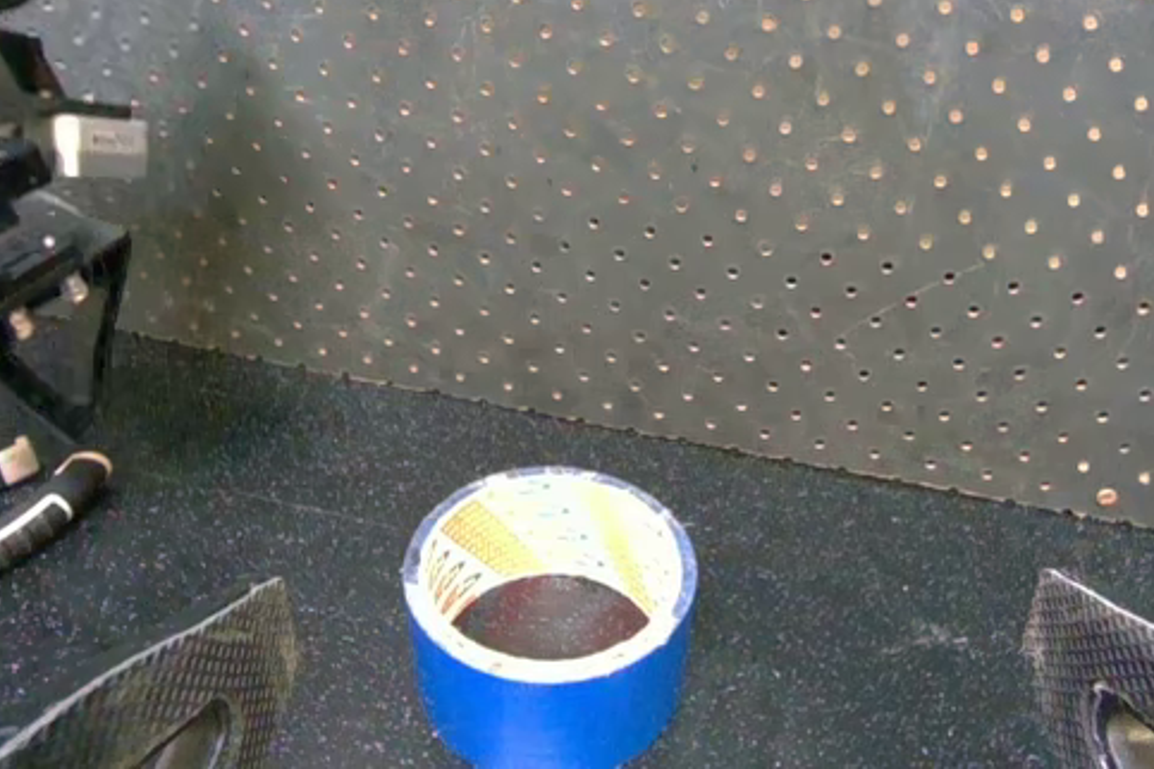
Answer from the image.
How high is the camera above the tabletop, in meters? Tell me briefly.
It's 0.228 meters up.
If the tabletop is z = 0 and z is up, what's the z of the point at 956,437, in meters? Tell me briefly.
It's 0.030 meters up.
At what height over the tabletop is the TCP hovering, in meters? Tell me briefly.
I'd estimate 0.153 meters.
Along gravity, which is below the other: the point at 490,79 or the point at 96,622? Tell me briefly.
It's the point at 96,622.
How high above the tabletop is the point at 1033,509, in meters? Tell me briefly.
It's 0.000 meters up.
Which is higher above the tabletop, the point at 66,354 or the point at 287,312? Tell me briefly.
It's the point at 66,354.
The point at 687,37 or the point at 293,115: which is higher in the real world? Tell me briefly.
It's the point at 687,37.
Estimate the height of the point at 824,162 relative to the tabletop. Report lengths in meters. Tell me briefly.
Its height is 0.144 meters.
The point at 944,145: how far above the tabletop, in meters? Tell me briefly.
It's 0.157 meters up.
